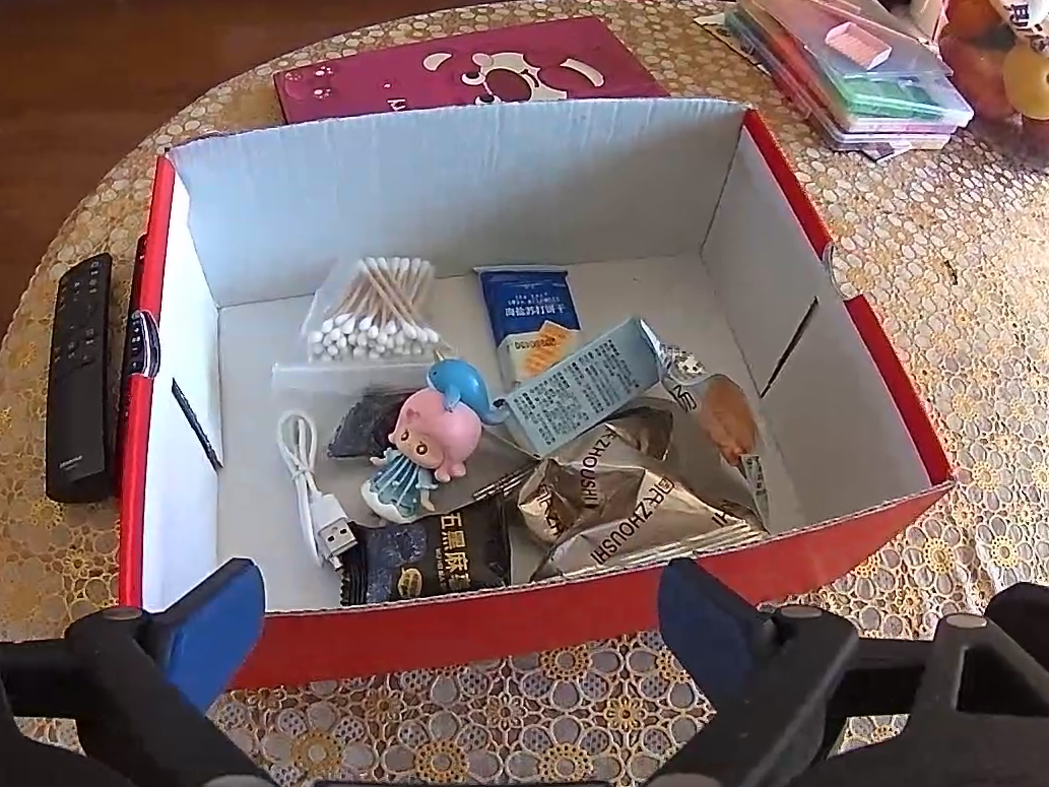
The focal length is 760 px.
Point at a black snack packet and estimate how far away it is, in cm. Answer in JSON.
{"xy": [460, 548], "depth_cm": 29.3}
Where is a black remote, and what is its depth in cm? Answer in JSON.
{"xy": [76, 384], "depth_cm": 34.2}
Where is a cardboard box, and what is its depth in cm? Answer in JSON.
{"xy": [674, 209], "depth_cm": 38.6}
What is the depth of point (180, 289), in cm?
30.7
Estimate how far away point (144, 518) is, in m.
0.220
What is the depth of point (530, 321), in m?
0.371
